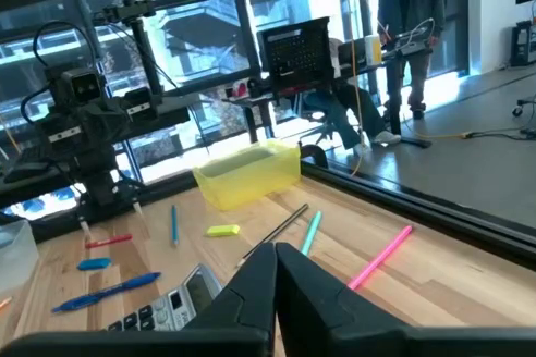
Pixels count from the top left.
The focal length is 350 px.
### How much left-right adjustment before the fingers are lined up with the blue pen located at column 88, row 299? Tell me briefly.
I'd say 213 millimeters to the left.

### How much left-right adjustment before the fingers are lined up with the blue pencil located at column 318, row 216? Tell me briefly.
I'd say 96 millimeters to the right.

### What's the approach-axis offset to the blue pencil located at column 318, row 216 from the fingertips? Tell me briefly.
Something like 373 millimeters.

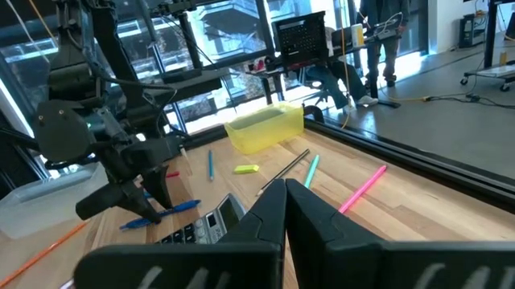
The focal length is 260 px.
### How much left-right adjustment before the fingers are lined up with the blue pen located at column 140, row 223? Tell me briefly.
I'd say 222 millimeters to the left.

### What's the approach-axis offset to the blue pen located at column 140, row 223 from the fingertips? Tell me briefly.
Something like 274 millimeters.

